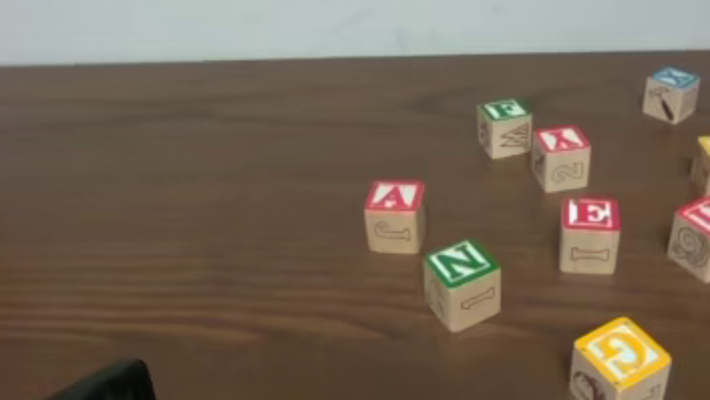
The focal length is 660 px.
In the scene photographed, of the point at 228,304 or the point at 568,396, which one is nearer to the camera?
the point at 568,396

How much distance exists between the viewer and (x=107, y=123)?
1.826 feet

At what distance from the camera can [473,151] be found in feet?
1.51

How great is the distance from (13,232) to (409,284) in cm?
25.5

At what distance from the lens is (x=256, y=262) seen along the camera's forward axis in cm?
38.9

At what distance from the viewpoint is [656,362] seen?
10.04 inches

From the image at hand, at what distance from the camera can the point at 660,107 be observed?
1.520 feet

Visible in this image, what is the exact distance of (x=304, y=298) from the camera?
358 mm

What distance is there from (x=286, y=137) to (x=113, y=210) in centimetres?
12.8

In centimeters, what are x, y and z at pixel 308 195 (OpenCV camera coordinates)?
(-2.8, -0.3, 43.8)

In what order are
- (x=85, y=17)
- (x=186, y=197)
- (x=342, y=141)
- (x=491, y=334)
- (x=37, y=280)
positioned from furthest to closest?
(x=85, y=17) → (x=342, y=141) → (x=186, y=197) → (x=37, y=280) → (x=491, y=334)

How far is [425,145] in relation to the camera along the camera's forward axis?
47.5 centimetres

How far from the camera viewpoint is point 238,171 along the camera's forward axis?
47.5cm

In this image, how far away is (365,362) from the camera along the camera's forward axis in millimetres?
317

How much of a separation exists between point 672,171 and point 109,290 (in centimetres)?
35.1

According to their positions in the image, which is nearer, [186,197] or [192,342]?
[192,342]

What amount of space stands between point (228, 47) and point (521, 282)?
0.41 meters

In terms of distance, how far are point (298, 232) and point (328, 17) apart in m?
0.27

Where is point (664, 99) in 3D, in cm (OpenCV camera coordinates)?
(23.1, -7.5, 45.7)

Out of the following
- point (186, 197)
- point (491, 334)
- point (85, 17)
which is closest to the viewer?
point (491, 334)

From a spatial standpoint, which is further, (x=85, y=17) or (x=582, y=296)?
(x=85, y=17)

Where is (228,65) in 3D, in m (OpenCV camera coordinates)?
(-0.116, -0.127, 0.634)

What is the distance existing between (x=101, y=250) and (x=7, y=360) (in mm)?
84
